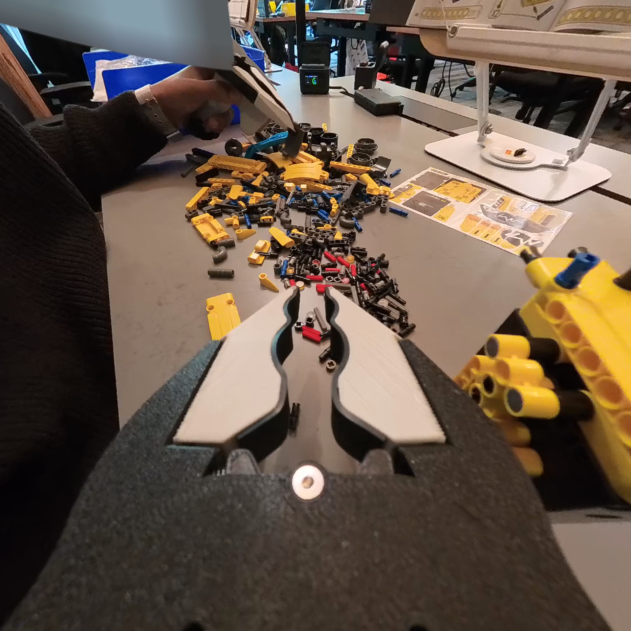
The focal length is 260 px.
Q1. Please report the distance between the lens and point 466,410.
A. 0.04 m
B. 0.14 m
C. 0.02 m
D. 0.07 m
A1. D

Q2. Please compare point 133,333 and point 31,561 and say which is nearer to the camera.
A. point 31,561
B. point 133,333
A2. A

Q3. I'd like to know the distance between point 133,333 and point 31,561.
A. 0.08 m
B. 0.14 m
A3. B

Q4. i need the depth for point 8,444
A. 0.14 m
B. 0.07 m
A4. A

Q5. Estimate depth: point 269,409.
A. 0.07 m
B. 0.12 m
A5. A

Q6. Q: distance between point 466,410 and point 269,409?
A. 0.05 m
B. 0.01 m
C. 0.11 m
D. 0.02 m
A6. A

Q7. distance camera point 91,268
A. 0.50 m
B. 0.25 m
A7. B

